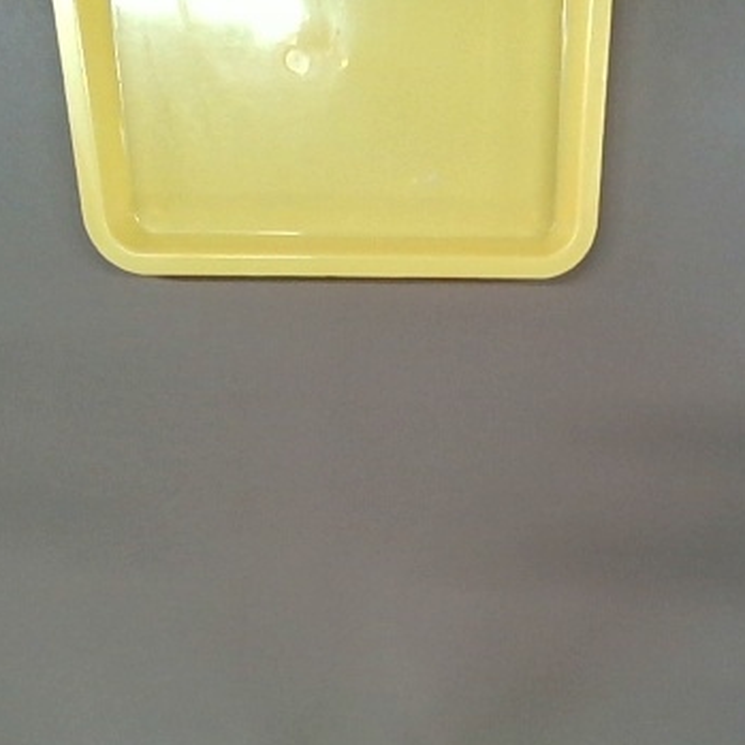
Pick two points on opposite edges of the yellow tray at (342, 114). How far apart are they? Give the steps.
Physical size: about 33.4 cm
Edge pixels: (69, 121), (603, 121)
Size in pixels = 603 - 69 = 534 px
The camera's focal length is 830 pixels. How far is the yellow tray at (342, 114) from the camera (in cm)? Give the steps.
Distance from the camera = focal length * physical size / size in pixels = 830 * 33.4 / 534 = 51.9 cm
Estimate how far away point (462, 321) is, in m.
0.585
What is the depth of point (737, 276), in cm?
57.9
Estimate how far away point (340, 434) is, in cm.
61.0
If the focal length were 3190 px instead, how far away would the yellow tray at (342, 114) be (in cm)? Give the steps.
Distance from the camera = focal length * physical size / size in pixels = 3190 * 33.4 / 534 = 199.5 cm
